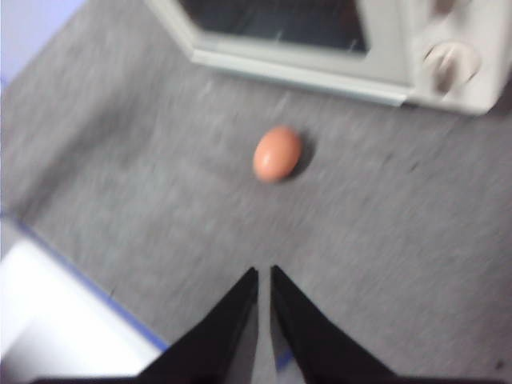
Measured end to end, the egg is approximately 2.4 inches.
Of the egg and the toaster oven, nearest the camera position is the toaster oven.
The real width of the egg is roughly 1.7 inches.
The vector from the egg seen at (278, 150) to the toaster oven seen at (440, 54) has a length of 6.1 inches.
